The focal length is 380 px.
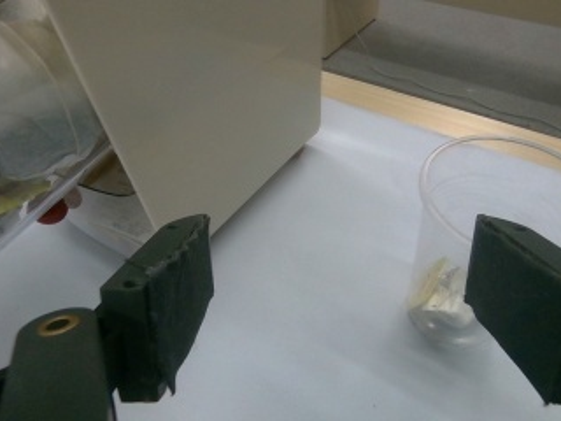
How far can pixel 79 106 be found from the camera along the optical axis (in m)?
0.135

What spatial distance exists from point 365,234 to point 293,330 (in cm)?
8.2

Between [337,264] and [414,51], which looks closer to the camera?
[337,264]

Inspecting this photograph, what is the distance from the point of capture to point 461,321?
18.4cm

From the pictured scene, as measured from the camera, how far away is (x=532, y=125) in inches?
51.78

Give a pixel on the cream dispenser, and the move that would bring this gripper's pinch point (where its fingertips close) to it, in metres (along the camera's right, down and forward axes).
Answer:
(197, 97), offset (-0.053, -0.060, 0.064)

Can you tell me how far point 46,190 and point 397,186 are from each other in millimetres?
218

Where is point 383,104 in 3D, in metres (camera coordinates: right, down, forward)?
(0.105, -0.108, 0.382)

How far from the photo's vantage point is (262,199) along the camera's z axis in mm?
277

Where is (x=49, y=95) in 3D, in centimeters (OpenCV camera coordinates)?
(-7.4, -3.7, 12.7)

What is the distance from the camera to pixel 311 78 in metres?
0.252

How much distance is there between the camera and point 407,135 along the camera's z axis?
12.41 inches

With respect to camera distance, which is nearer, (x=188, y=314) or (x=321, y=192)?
(x=188, y=314)

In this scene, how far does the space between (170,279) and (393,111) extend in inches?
13.54

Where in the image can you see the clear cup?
[440,258]

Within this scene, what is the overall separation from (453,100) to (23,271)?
5.013 ft

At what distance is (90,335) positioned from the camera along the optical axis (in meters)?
0.062

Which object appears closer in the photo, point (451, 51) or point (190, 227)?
point (190, 227)

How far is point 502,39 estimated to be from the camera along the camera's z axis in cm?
174.4
